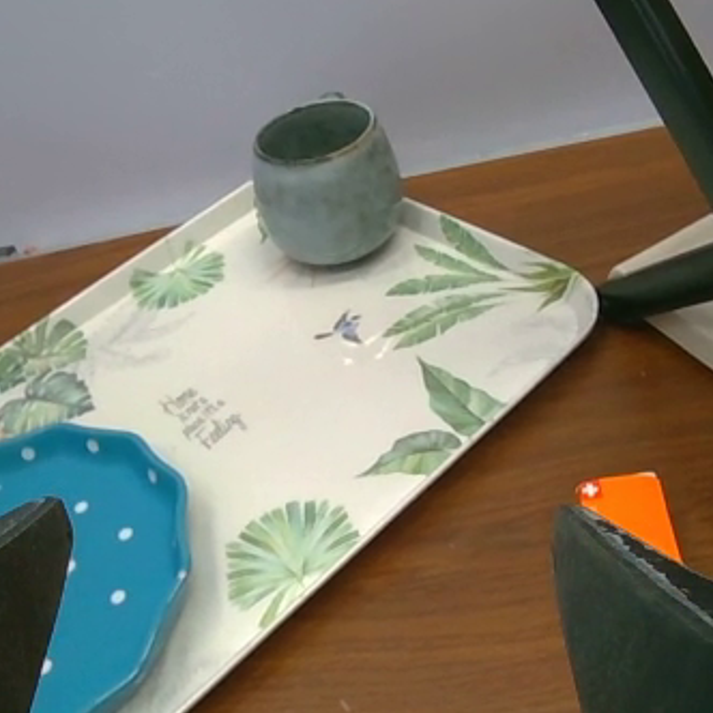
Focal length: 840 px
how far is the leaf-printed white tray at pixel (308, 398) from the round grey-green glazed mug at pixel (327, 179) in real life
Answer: Roughly 13.4 cm.
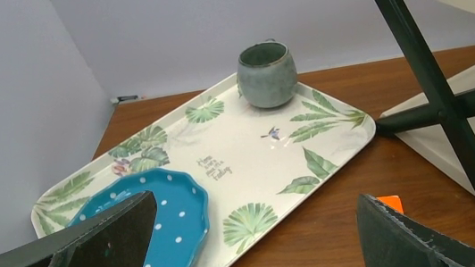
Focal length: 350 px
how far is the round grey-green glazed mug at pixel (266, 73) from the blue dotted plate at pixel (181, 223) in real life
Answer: Roughly 24.8 cm.
